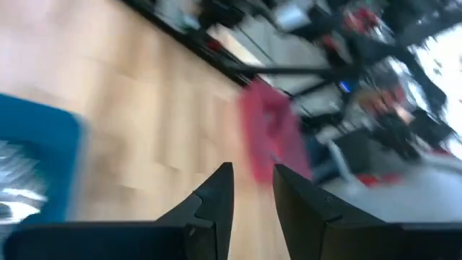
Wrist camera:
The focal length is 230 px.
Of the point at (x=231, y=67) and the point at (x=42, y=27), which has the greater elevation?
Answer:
The point at (x=231, y=67)
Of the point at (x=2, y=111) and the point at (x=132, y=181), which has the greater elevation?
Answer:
The point at (x=2, y=111)
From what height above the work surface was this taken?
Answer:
0.298 m
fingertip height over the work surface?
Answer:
0.238 m
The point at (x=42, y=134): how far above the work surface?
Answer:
0.023 m
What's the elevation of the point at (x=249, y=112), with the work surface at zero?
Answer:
0.025 m
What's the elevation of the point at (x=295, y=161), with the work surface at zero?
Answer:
0.039 m
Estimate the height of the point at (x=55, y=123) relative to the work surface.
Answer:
0.047 m
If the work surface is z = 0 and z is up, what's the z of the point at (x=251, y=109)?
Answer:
0.032 m
